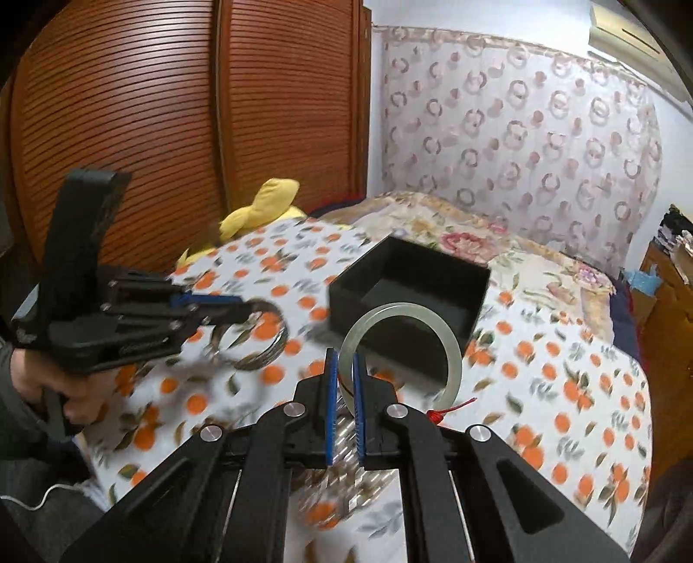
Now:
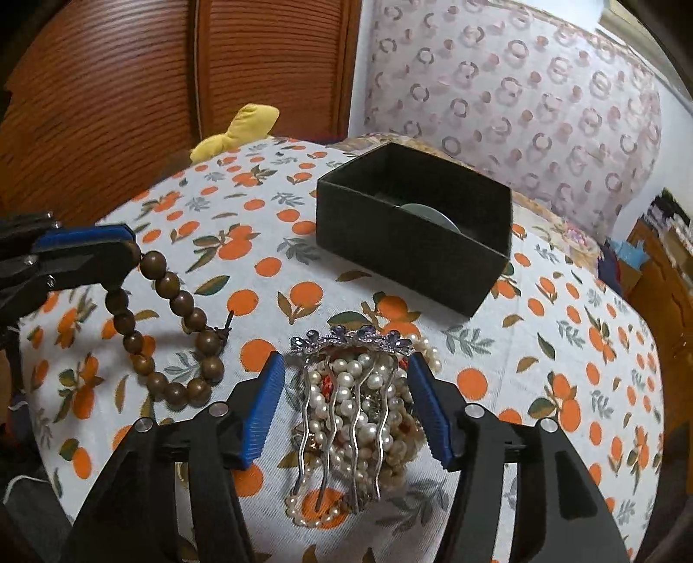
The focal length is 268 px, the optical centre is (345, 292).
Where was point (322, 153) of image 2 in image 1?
[336, 236]
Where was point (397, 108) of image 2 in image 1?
[412, 163]
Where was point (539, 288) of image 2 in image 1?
[516, 353]
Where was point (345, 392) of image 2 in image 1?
[341, 439]
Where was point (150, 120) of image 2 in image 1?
[180, 184]
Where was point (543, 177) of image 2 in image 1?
[555, 218]
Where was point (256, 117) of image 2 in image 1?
[278, 191]
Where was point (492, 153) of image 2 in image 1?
[505, 201]
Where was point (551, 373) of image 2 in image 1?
[516, 425]
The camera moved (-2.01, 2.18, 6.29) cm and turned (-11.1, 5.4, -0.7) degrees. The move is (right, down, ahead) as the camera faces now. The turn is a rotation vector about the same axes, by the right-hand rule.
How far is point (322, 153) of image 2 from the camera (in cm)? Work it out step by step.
Match in image 1: (336, 236)
Lens distortion: too large to triangulate
Estimated depth ≈ 34.0 cm
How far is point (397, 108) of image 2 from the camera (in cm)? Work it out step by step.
Match in image 1: (412, 163)
Lens distortion: too large to triangulate
Estimated depth ≈ 171.9 cm
